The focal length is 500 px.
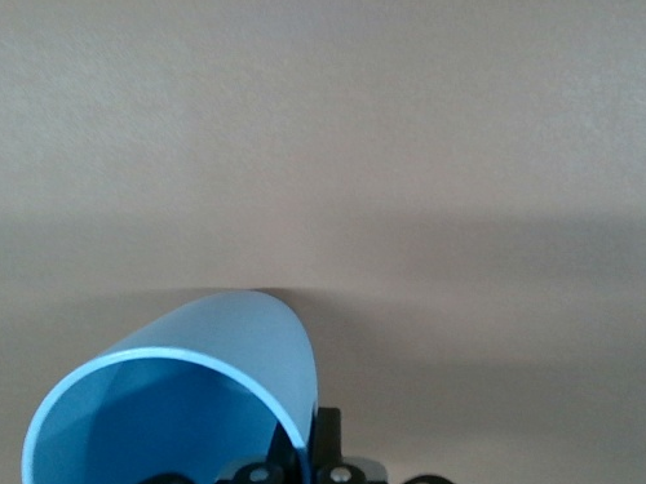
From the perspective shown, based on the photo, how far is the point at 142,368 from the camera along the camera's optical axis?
0.638 ft

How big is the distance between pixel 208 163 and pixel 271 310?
0.236ft

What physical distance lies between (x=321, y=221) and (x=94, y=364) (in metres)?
0.12

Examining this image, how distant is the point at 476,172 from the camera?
21.3 cm

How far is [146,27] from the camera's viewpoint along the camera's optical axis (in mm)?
214

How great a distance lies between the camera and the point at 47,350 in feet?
0.78

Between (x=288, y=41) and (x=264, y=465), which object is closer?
(x=264, y=465)

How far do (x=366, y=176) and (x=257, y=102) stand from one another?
0.182 ft

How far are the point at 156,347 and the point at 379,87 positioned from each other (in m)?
0.14

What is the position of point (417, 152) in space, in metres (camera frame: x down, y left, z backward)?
(-0.038, -0.041, -0.214)

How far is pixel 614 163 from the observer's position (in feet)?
0.68

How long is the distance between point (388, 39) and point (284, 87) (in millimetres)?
47

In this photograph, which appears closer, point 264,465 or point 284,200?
point 264,465

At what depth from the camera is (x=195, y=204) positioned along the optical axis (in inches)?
8.80

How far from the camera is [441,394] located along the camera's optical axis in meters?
0.23

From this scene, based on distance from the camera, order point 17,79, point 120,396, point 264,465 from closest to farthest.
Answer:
1. point 264,465
2. point 120,396
3. point 17,79

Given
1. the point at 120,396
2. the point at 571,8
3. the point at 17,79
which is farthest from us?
the point at 17,79

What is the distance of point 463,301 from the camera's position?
221 millimetres

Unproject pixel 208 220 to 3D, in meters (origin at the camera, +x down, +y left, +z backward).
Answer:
(-0.010, 0.050, -0.224)

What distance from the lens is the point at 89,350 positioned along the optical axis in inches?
9.35

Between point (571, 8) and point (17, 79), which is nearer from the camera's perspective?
point (571, 8)

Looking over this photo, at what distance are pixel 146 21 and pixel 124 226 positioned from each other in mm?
88

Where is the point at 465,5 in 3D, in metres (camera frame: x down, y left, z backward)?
(-0.097, -0.058, -0.204)
